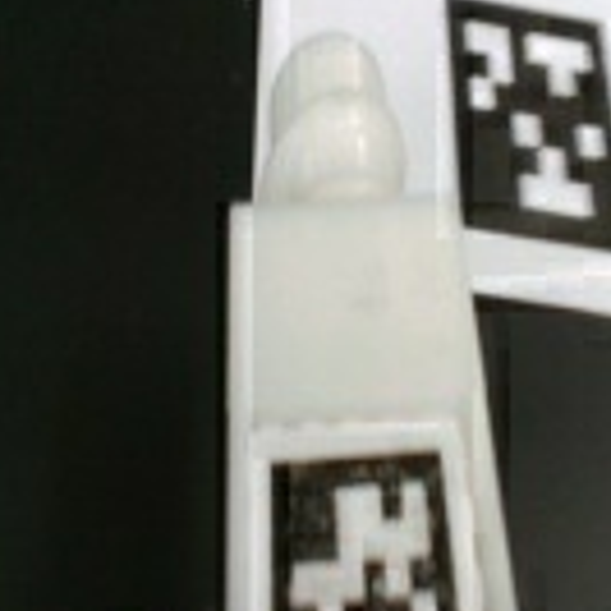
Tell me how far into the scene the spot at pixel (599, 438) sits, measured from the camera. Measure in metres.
0.164m.
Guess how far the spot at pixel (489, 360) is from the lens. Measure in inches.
6.6in.
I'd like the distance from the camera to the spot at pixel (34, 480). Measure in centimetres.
14.4cm.
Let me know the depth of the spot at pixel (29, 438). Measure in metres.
0.147m.
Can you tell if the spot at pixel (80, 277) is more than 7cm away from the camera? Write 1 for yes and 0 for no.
1
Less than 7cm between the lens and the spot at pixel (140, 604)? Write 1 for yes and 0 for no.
0
